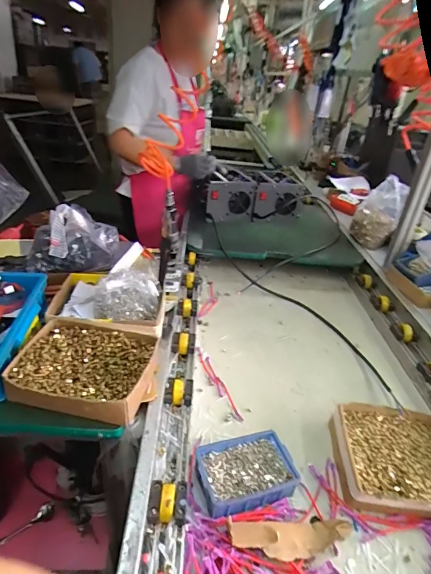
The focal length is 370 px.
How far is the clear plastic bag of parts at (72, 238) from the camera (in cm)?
94.3
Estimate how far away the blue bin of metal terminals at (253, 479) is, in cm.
59.6
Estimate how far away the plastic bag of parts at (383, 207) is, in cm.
134.4
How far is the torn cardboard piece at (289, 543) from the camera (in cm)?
52.5
